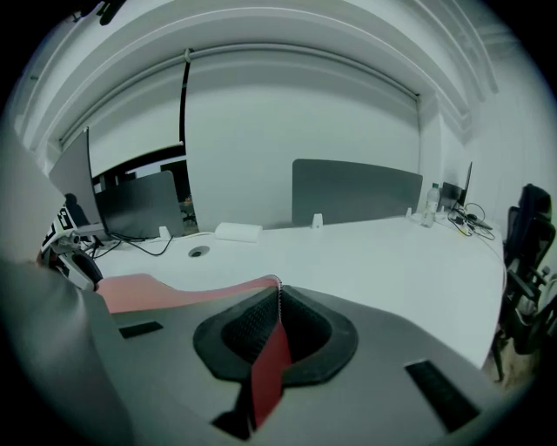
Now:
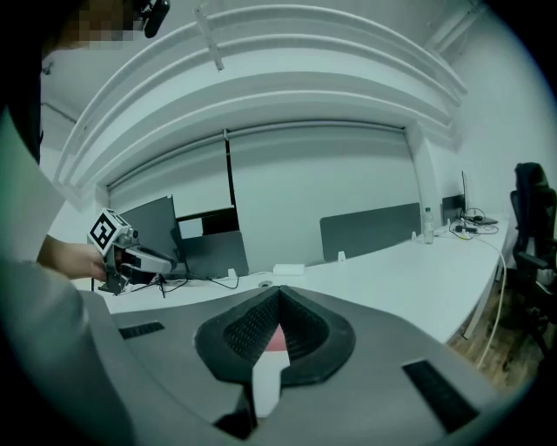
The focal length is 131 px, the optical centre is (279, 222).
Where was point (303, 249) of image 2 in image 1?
[269, 206]
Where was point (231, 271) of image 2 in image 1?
[162, 229]
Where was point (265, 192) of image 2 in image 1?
[226, 124]
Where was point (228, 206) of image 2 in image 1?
[175, 143]
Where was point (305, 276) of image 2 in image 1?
[261, 243]
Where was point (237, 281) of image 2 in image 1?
[167, 244]
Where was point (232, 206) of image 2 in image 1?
[181, 142]
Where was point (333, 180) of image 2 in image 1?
[322, 123]
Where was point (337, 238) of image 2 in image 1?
[313, 193]
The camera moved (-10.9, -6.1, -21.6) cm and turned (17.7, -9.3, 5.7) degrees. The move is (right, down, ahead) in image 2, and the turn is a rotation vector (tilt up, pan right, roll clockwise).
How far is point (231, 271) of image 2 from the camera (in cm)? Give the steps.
Same point in image 1: (162, 229)
Lens distortion: too large to triangulate
Depth ≈ 66.1 cm
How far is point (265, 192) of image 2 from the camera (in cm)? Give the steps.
Same point in image 1: (226, 124)
Lens distortion: too large to triangulate
Depth ≈ 94.2 cm
